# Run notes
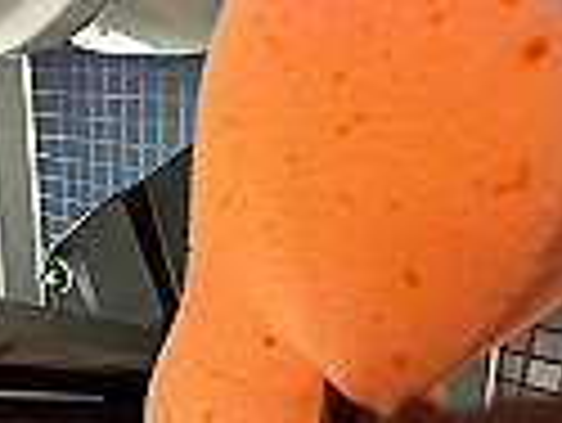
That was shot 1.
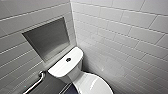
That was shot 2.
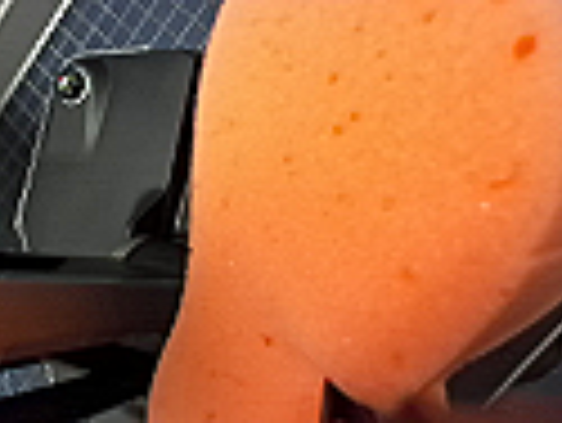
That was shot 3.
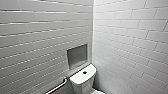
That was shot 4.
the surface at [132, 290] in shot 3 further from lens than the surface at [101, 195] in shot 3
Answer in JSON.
{"estimate": false}
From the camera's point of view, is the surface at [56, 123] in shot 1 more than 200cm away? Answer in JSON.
{"estimate": false}
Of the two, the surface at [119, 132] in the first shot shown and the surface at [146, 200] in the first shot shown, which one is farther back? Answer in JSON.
{"estimate": "surface at [119, 132] in the first shot shown"}
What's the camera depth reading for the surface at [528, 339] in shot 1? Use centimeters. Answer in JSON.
{"estimate_cm": 60.4}
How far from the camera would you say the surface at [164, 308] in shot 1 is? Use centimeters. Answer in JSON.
{"estimate_cm": 54.0}
